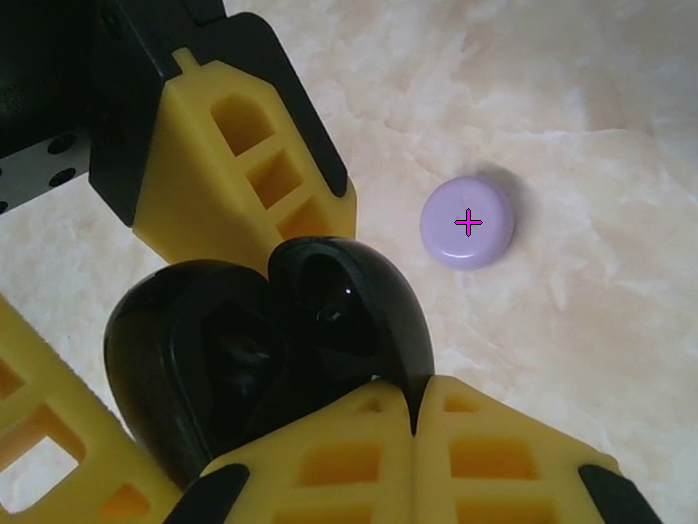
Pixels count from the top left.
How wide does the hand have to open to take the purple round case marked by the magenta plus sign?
49 mm
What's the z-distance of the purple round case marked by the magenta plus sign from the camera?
262 mm
